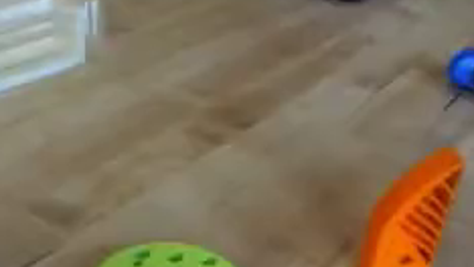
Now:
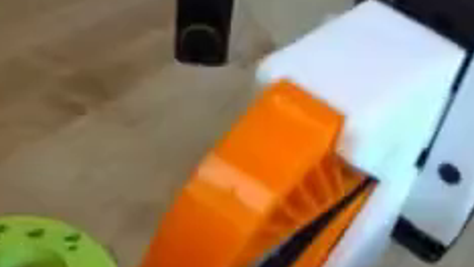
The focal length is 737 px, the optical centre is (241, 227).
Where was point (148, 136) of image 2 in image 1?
[284, 162]
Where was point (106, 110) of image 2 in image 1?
[244, 138]
